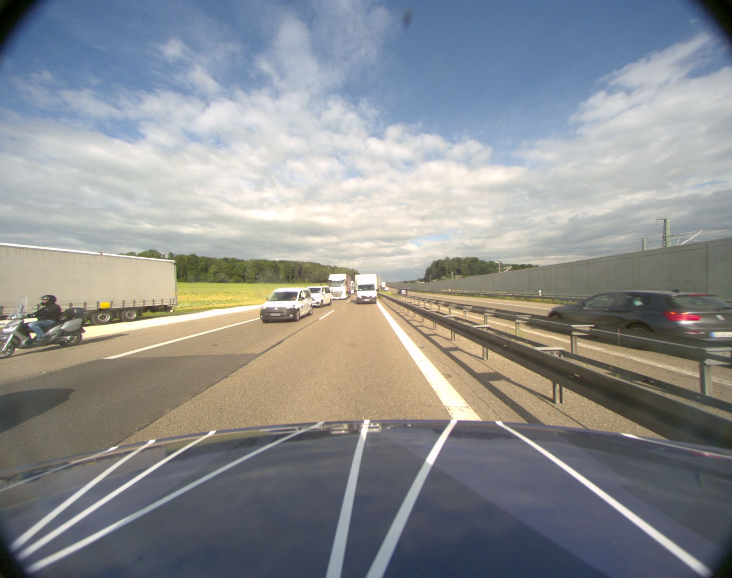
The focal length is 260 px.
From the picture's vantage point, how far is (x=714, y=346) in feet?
15.6

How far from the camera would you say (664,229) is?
39.6m

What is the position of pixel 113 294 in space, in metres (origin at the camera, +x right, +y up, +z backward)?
(-14.65, -0.14, -14.84)

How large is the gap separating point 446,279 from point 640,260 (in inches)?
1918

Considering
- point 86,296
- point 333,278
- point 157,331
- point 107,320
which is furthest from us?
point 333,278

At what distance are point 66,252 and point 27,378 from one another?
11.6 meters

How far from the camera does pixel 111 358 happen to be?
6997mm

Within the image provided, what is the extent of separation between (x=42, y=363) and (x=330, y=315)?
11504 mm

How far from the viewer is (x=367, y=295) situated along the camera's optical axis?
25.5 m

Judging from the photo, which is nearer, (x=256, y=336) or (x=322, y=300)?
(x=256, y=336)

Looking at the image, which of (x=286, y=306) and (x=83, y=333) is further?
(x=286, y=306)

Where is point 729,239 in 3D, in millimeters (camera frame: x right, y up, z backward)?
(24895, 3591, -17679)

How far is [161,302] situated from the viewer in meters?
17.4

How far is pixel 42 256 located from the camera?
12209mm

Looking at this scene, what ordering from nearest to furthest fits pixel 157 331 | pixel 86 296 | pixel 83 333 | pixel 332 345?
pixel 332 345, pixel 83 333, pixel 157 331, pixel 86 296

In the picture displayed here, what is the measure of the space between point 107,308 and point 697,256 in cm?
4012

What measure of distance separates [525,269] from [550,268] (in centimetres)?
525

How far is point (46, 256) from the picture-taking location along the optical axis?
40.5 ft

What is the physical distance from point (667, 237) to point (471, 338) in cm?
5727

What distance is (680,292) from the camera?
808 inches

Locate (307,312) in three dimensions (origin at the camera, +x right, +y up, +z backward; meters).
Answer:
(-3.49, -1.18, -15.04)

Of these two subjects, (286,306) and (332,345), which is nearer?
(332,345)

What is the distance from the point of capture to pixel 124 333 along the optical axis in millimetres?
11733
